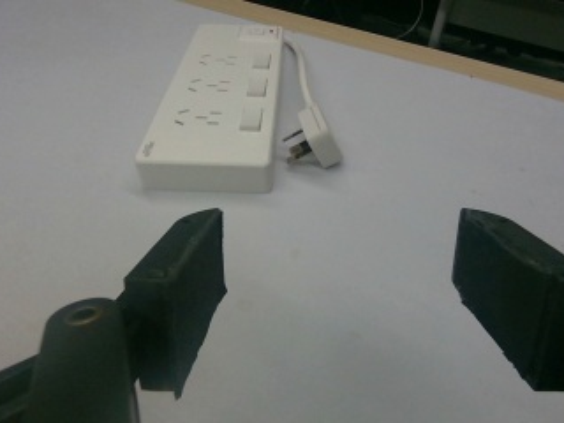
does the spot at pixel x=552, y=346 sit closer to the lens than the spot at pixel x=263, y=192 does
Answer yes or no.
yes

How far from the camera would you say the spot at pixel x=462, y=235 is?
around 9.4cm

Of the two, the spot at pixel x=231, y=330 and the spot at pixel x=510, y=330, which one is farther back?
the spot at pixel x=231, y=330

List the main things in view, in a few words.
Power strip, cord with plug, tabletop, gripper jaws

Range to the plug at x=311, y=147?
around 25.5cm

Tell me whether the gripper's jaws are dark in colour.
Yes, the gripper's jaws are dark.

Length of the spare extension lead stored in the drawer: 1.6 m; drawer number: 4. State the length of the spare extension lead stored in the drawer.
The spare extension lead is 1.6 m long.

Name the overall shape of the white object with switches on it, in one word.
Rectangular

